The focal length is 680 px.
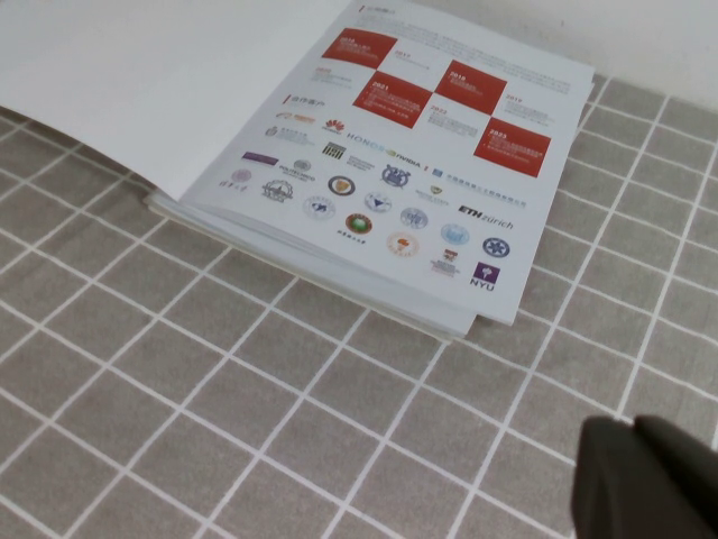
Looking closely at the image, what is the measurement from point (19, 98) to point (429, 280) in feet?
0.924

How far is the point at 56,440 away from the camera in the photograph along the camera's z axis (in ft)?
1.097

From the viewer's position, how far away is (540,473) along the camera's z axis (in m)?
0.342

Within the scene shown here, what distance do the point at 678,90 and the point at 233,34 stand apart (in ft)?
1.192

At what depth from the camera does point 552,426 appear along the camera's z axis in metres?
0.360

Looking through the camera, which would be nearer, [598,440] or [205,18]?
[598,440]

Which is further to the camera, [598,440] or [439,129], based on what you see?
[439,129]

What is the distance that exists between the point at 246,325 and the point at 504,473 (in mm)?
160

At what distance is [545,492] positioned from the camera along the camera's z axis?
336 millimetres

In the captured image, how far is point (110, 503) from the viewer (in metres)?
0.317

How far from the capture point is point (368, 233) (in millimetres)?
417

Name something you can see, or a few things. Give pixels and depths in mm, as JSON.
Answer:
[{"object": "page", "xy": [146, 67], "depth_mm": 474}]

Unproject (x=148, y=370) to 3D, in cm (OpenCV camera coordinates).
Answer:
(-11.0, 4.6, 36.3)

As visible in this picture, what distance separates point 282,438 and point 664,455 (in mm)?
264

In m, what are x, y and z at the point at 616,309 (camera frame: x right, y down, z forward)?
(0.158, 0.015, 0.415)

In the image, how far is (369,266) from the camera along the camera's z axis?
1.313ft

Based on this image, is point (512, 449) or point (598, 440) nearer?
point (598, 440)

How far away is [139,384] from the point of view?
357mm
